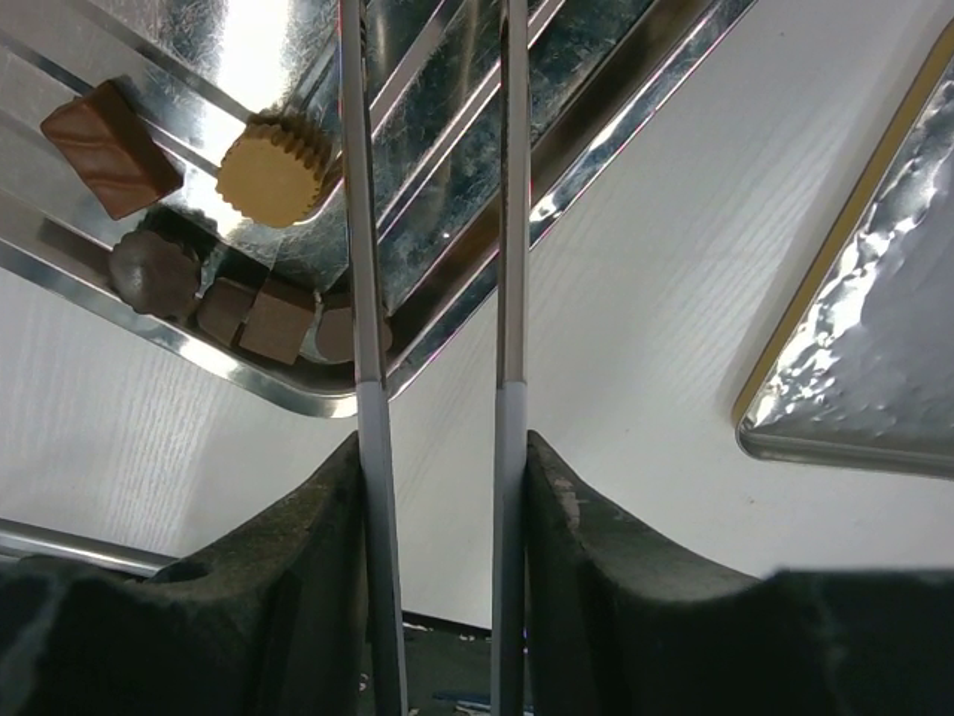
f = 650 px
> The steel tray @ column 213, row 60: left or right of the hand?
Left
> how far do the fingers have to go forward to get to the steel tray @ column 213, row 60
106 millimeters
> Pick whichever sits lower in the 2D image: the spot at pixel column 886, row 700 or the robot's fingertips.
The spot at pixel column 886, row 700
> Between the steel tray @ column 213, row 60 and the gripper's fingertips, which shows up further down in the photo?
The gripper's fingertips
